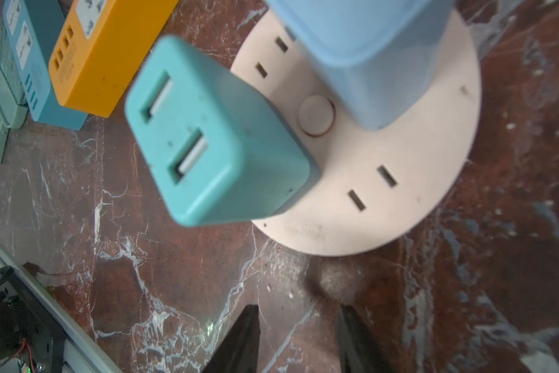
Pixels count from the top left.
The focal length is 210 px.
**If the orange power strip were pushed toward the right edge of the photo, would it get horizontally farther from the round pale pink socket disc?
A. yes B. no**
B. no

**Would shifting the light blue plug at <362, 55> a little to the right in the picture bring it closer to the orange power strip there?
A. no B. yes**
A. no

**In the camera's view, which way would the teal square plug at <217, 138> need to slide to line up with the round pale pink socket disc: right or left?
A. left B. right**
B. right

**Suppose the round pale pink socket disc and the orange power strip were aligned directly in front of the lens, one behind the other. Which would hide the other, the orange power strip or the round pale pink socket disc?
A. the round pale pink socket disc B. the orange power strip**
A. the round pale pink socket disc

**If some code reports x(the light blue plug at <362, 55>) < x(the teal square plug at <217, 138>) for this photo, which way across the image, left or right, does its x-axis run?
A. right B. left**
B. left

